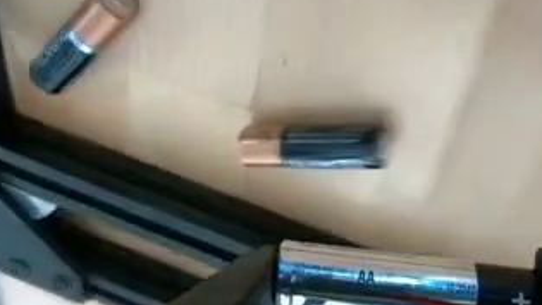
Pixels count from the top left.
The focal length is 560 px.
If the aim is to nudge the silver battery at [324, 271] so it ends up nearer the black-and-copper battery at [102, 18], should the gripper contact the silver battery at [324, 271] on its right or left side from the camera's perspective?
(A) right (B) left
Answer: (A)
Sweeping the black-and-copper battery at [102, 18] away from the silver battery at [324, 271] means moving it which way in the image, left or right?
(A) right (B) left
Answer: (B)
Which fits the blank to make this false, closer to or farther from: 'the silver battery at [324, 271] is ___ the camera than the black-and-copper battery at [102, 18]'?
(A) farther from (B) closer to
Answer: (A)
